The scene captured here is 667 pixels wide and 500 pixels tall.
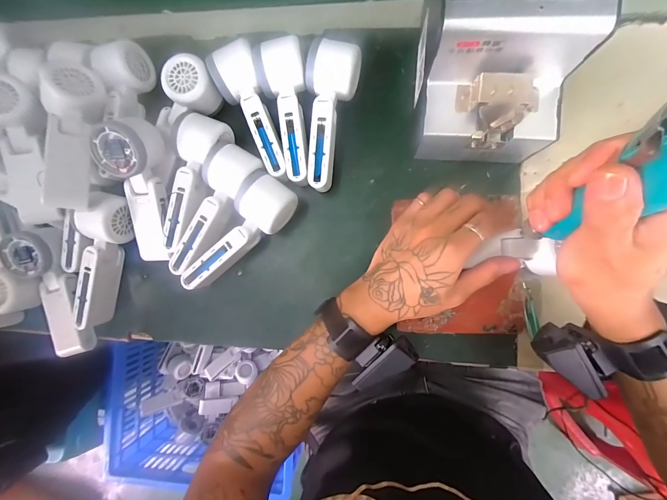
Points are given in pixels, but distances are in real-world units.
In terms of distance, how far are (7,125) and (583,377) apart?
0.623m

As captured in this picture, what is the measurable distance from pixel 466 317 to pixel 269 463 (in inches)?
9.81

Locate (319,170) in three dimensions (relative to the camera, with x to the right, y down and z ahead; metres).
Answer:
(-0.016, -0.092, 0.358)

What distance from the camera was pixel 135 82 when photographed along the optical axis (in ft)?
1.217

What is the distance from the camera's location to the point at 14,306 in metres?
0.379

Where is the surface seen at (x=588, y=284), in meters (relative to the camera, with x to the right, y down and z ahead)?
(0.175, 0.024, 0.212)

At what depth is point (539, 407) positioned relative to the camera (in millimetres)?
495

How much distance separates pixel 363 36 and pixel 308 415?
1.452ft

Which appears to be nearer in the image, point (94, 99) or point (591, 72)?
point (94, 99)

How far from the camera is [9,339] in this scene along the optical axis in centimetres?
45.7

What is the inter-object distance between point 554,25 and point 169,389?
1.059 metres

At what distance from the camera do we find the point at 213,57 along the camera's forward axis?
34.6 cm

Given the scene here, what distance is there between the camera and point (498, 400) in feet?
1.581

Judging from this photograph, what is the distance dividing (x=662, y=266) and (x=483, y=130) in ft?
0.574

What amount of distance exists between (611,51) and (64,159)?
702mm

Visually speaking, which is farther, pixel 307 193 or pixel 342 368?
pixel 307 193

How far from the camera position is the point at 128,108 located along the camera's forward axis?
1.215 ft

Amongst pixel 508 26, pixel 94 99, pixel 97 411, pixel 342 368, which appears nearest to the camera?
pixel 508 26

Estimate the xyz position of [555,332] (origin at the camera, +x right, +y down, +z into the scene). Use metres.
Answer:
(0.185, 0.069, 0.257)

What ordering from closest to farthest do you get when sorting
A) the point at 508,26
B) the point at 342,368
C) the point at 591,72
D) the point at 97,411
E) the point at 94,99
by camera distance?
the point at 508,26 < the point at 342,368 < the point at 94,99 < the point at 591,72 < the point at 97,411

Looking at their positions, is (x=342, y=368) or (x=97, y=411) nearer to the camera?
(x=342, y=368)

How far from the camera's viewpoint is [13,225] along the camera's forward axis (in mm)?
390

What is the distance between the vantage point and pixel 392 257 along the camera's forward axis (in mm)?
299
